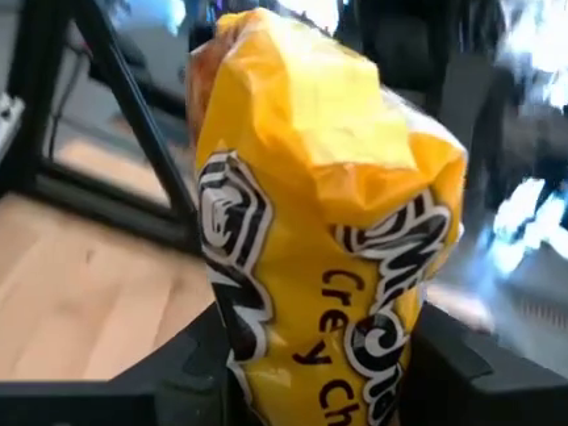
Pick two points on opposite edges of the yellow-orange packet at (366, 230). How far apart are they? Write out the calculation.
Physical size ≈ 4.3 cm
Edges: (200, 230), (462, 230)
Apparent size = 462 - 200 = 262 px
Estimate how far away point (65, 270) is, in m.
0.408
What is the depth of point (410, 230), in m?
0.065
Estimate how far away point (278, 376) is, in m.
0.075
